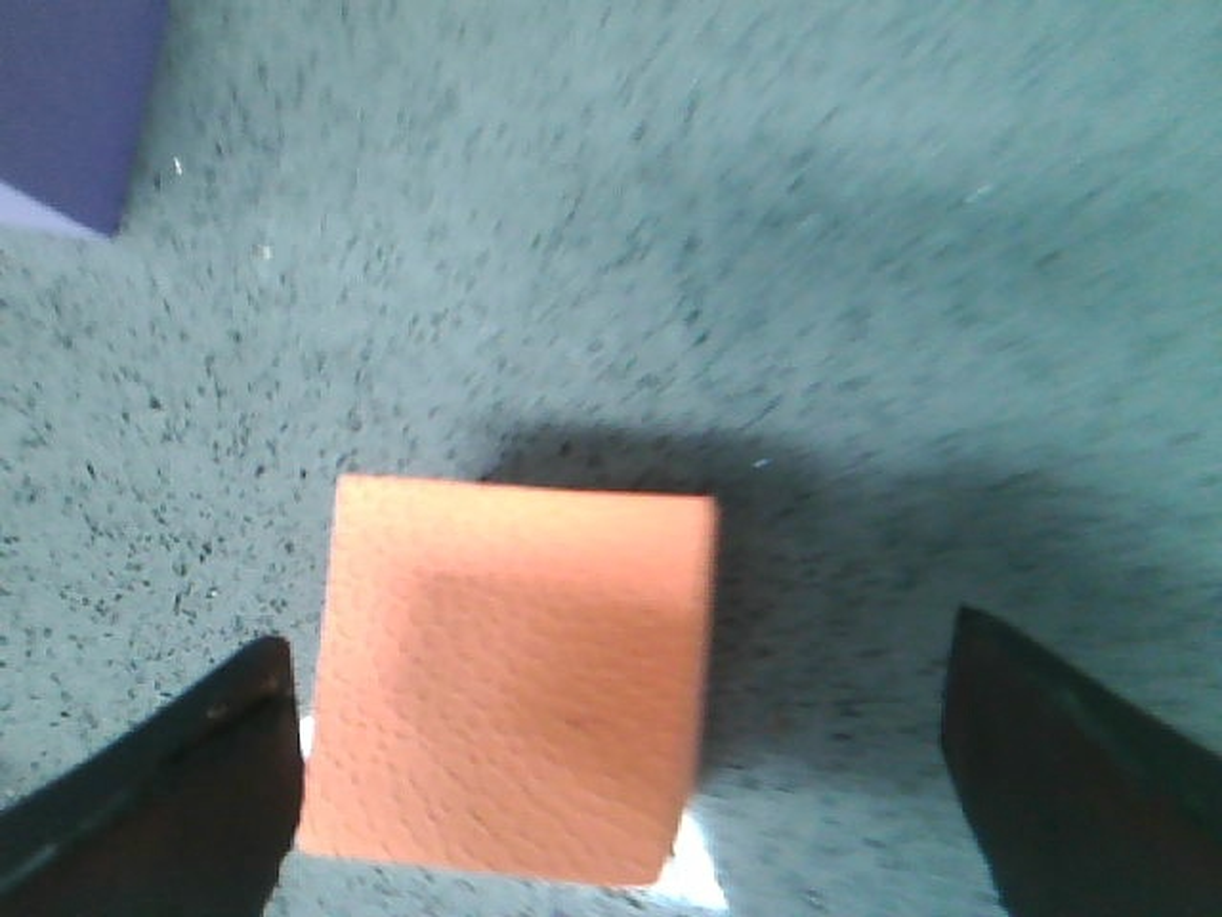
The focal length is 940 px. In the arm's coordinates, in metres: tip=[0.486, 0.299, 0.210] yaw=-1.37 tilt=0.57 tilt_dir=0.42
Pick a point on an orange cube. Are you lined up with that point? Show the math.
Orange cube: pixel (506, 677)
Going straight down, the gripper lands at: (652, 682)
Error right in the image: about -0.021 m
Error up in the image: about 0.001 m
Image right, in the arm's axes = (cos(yaw), sin(yaw)) = (cos(-1.37), sin(-1.37)) = (0.199, -0.980)
Image up, in the arm's axes = (-sin(yaw), cos(yaw)) = (0.980, 0.199)
Move = error right * image right + error up * image up = -0.021 * (0.199, -0.980) + 0.001 * (0.980, 0.199) = (-0.003, 0.021) m
Target = tip + move = (0.486, 0.299) + (-0.003, 0.021) = (0.483, 0.320) m
Length of the move = sqrt((-0.003)^2 + 0.021^2) = 0.021 m
Lined up (within 0.02 m)? 0.021 >= 0.02, so no
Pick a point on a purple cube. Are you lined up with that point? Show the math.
Purple cube: pixel (67, 107)
Going straight down, the gripper lands at: (652, 682)
Error right in the image: about -0.122 m
Error up in the image: about 0.119 m
Image right, in the arm's axes = (cos(yaw), sin(yaw)) = (cos(-1.37), sin(-1.37)) = (0.199, -0.980)
Image up, in the arm's axes = (-sin(yaw), cos(yaw)) = (0.980, 0.199)
Move = error right * image right + error up * image up = -0.122 * (0.199, -0.980) + 0.119 * (0.980, 0.199) = (0.092, 0.143) m
Target = tip + move = (0.486, 0.299) + (0.092, 0.143) = (0.578, 0.442) m
Length of the move = sqrt(0.092^2 + 0.143^2) = 0.170 m
Lined up (within 0.02 m)? 0.170 >= 0.02, so no
